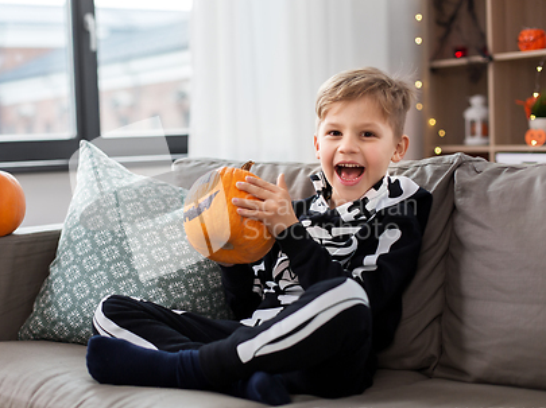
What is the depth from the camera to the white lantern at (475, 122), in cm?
325.6
